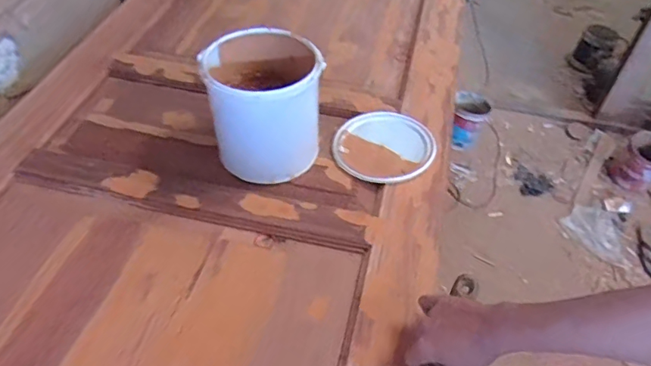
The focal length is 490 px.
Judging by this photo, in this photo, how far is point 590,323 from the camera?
18.29 inches

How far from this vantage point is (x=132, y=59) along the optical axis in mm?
1053

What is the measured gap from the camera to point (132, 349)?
622 millimetres

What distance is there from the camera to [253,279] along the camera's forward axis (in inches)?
27.15

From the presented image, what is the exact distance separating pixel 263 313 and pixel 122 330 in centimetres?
18.2

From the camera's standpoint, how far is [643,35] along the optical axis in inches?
82.65

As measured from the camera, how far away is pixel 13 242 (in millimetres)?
774

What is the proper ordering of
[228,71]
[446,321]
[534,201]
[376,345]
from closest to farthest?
[446,321]
[376,345]
[228,71]
[534,201]

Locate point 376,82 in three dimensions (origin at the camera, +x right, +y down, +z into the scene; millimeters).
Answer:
(107, -211, 1026)

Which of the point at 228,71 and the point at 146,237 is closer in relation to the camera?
the point at 146,237

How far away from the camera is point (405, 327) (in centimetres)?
64.2

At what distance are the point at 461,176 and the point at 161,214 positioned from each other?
154.9 centimetres

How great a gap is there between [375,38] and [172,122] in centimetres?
53.9

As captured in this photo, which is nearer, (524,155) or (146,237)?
(146,237)

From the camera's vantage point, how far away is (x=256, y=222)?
0.773 meters

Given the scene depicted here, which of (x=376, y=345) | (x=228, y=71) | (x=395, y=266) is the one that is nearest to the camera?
(x=376, y=345)

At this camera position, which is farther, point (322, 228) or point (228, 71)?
point (228, 71)

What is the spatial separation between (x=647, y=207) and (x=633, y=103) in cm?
51.6

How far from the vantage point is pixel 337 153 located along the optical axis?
87.9 centimetres

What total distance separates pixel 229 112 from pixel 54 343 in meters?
0.395

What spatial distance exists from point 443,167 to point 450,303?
1.198 ft

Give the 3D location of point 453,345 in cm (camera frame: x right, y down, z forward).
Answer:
(14.1, 17.9, 54.1)

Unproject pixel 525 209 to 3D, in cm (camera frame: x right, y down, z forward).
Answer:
(82.9, 11.1, 203.3)
